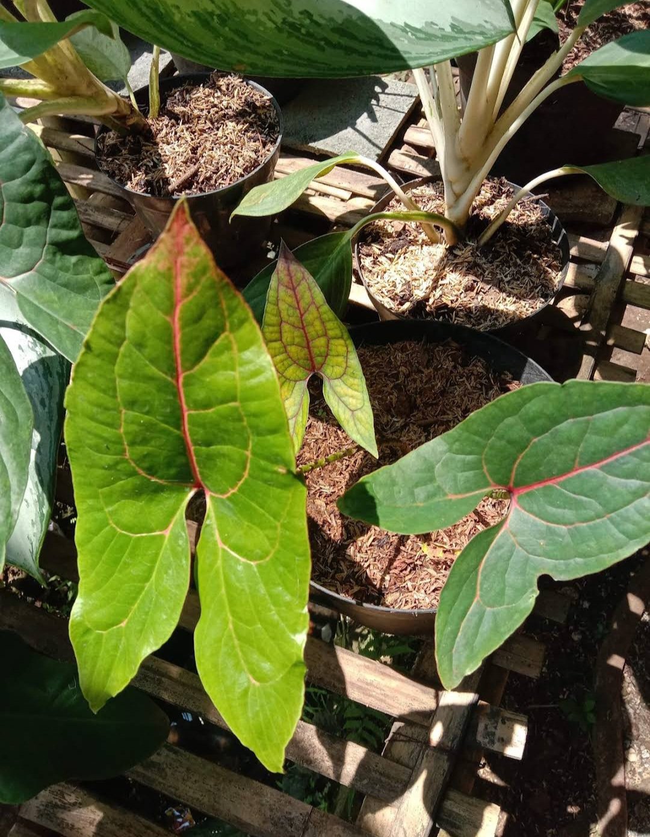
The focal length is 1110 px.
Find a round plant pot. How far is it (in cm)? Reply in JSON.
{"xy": [496, 362], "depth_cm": 64.5}
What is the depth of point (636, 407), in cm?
45.3
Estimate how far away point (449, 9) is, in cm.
48.5
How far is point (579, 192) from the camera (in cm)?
77.7
